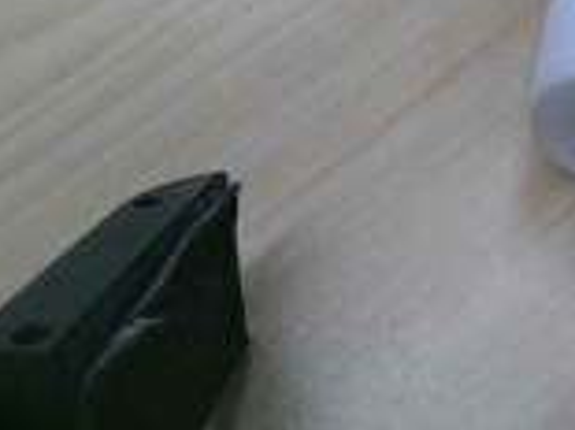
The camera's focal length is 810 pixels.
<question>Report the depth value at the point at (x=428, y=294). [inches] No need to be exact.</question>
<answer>Estimated at 4 inches.</answer>
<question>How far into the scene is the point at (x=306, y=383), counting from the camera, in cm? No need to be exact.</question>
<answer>That's 11 centimeters.</answer>
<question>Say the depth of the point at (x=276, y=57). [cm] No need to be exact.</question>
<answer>13 centimeters or so.</answer>
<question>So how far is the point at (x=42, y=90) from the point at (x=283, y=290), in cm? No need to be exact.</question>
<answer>My estimate is 5 centimeters.</answer>
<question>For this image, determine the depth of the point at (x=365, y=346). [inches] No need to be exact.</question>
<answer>4 inches, roughly.</answer>
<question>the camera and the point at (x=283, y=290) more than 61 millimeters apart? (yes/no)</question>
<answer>Yes.</answer>
